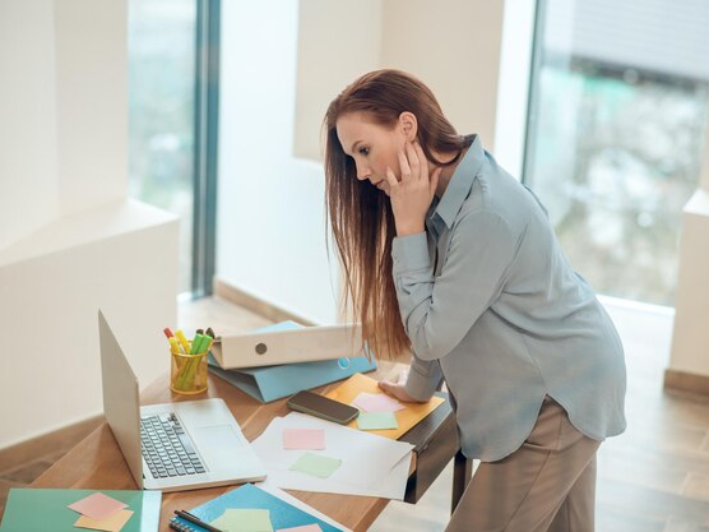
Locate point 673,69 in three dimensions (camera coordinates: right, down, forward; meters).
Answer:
(1.47, -0.90, 4.99)

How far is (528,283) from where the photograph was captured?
2.00 metres

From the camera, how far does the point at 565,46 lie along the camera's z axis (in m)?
5.12

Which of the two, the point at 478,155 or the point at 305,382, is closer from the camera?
the point at 478,155

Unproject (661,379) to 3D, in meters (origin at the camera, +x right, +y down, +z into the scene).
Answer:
(1.30, 0.48, 4.61)

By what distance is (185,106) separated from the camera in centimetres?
520

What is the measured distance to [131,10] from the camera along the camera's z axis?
4.84 meters

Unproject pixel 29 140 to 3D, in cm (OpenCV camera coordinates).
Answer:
(-106, -41, 357)

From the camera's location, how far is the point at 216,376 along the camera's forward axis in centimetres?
254

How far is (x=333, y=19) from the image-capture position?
4684mm

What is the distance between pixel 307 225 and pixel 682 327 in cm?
167

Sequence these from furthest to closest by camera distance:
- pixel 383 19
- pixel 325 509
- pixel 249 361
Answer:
pixel 383 19, pixel 249 361, pixel 325 509

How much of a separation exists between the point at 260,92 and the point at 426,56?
0.78 meters

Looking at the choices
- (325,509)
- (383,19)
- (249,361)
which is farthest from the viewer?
(383,19)

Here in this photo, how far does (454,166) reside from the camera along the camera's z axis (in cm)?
209

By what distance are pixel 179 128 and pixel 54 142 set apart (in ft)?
4.99

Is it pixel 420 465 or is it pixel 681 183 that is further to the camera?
pixel 681 183

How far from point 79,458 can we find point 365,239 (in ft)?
2.37

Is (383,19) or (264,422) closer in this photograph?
(264,422)

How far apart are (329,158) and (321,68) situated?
260 cm

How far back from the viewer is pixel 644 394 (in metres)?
4.45

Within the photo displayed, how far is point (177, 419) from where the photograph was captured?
7.58ft

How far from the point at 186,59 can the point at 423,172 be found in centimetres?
331
